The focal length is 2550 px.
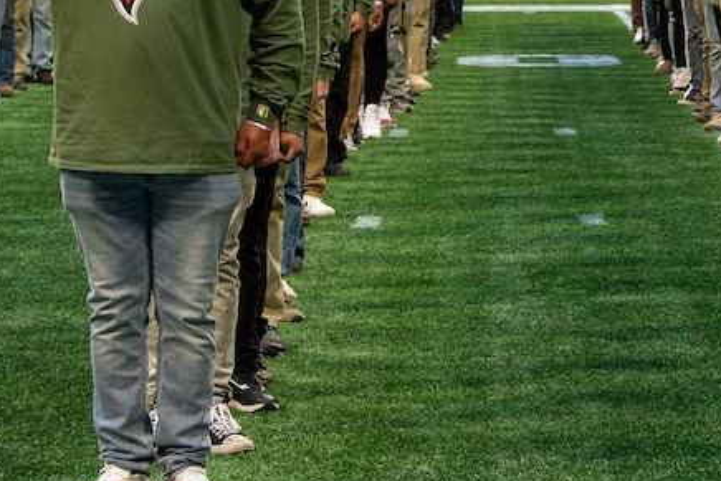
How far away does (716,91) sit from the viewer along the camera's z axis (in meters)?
16.1

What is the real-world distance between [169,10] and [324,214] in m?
6.29

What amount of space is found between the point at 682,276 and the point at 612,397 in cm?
260

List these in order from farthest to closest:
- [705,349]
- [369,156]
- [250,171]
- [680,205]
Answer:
[369,156], [680,205], [705,349], [250,171]

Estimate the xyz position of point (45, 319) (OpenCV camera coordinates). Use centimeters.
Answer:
(-117, 29, 964)

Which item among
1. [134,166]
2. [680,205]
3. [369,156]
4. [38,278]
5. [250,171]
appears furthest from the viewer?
[369,156]

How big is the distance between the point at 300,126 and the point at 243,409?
1.14m

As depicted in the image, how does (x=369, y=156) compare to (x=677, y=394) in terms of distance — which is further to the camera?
(x=369, y=156)

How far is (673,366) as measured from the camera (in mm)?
8444

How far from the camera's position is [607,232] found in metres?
11.8

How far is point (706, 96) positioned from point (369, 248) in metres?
6.20

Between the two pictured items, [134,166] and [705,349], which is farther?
[705,349]

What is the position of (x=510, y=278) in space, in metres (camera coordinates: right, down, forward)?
(0.61, 0.16, 10.49)

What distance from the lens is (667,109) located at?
17728mm

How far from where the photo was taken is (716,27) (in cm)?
1584

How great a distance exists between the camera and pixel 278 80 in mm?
6477

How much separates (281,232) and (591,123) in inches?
311

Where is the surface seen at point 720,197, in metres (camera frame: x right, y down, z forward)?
(1.84, -0.22, 12.98)

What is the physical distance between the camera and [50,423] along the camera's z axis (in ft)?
25.3

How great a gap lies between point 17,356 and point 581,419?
2.23 metres

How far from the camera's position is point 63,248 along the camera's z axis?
37.9 ft

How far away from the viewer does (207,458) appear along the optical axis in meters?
6.66

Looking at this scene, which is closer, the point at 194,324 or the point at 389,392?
the point at 194,324
